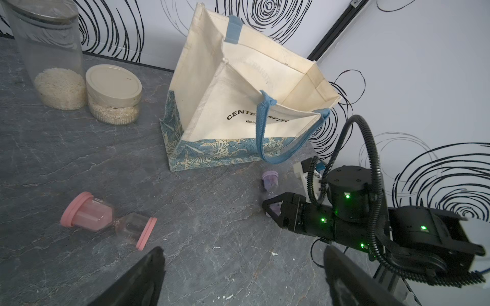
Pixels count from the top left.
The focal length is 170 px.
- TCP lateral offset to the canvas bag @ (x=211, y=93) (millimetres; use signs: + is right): -42
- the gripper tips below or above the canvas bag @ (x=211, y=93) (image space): below
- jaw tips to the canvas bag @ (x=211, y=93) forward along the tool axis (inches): 6.9
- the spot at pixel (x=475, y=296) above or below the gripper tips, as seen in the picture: below
